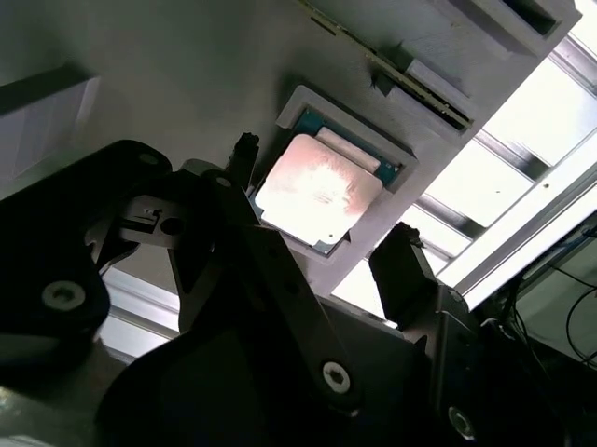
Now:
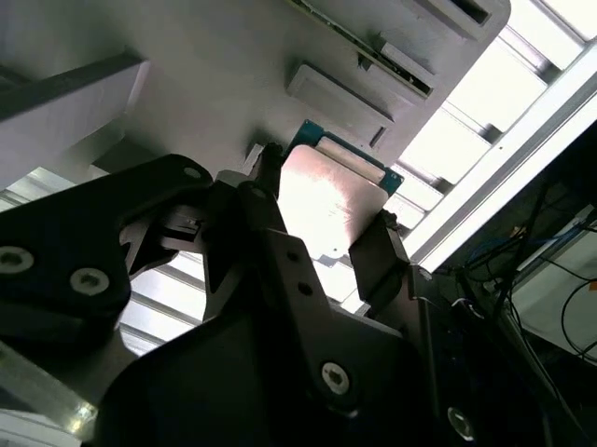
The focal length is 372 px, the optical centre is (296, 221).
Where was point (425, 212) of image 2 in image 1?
[450, 259]
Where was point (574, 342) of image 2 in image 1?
[579, 349]
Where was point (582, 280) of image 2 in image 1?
[588, 287]
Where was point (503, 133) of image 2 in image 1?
[550, 168]
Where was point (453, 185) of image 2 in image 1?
[485, 229]
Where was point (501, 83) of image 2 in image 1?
[552, 107]
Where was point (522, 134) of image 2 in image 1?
[574, 170]
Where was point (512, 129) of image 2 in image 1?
[562, 164]
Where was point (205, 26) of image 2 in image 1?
[171, 34]
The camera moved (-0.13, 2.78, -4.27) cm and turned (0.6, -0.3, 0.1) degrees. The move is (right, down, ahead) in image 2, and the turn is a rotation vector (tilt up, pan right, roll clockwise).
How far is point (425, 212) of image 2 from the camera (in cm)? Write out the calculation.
In image 1: (450, 259)
Lens distortion: small
With the camera's turn undone = (450, 259) rotated by (-0.6, 0.3, -0.1) degrees = (453, 263)
Disparity in y = 263 − 212 = 51 px
Pixels from centre = 263 − 221 = 42 px
Depth = (focal length × move down − pixels from centre × move ahead) / disparity = (372 × 2.78 − 42 × (-4.27)) / 51 = (1034.16 − (-179.34)) / 51 = 1213.5 / 51 = 23.8 cm
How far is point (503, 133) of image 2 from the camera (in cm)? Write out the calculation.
In image 1: (550, 168)
Lens distortion: small
With the camera's turn undone = (550, 168) rotated by (-0.6, 0.3, -0.1) degrees = (552, 171)
Disparity in x = 552 − 503 = 49 px
Pixels from centre = 552 − 296 = 256 px
Depth = (focal length × move right − pixels from centre × move ahead) / disparity = (372 × (-0.13) − 256 × (-4.27)) / 49 = (-48.36 − (-1093.12)) / 49 = 1044.76 / 49 = 21.3 cm
